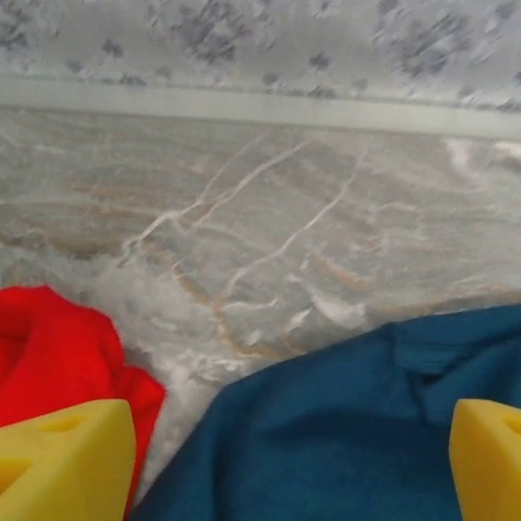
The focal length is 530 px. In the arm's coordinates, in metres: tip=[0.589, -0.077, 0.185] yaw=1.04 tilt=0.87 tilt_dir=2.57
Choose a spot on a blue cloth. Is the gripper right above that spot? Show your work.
Blue cloth: at (319, 453)
Where the gripper would land: (278, 453)
Offset right in the image ~ 0.017 m
Offset up in the image ~ -0.001 m
Image right, in the arm's axes = (cos(yaw), sin(yaw)) = (cos(1.04), sin(1.04)) = (0.506, 0.862)
Image up, in the arm's axes = (-sin(yaw), cos(yaw)) = (-0.862, 0.506)
Move = offset right * image right + offset up * image up = 0.017 * (0.506, 0.862) + (-0.001) * (-0.862, 0.506) = (0.009, 0.014) m
New position = tip + move = (0.589, -0.077) + (0.009, 0.014) = (0.598, -0.063) m
Length of the move = sqrt(0.009**2 + 0.014**2) = 0.017 m
Lined up (within 0.02 m)? 0.017 < 0.02, so yes
